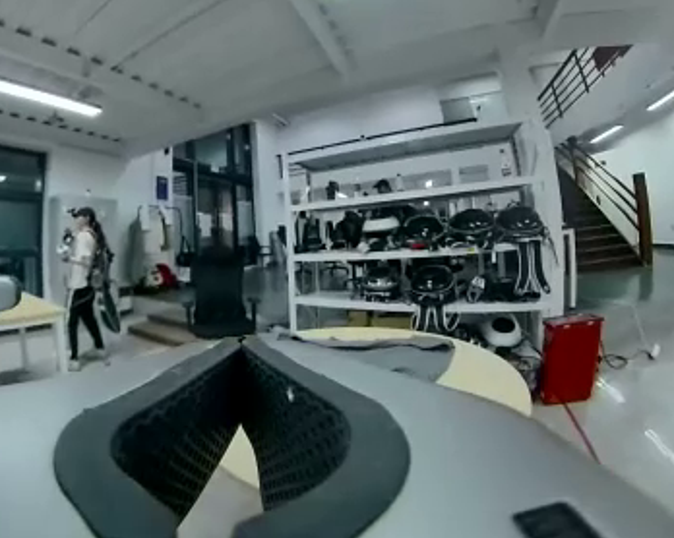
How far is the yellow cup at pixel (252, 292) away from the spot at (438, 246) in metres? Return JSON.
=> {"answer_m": null}
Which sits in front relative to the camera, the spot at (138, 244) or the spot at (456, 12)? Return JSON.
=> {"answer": "spot at (456, 12)"}
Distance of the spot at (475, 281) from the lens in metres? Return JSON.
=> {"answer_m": 2.13}
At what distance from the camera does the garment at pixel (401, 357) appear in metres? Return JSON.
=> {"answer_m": 1.02}
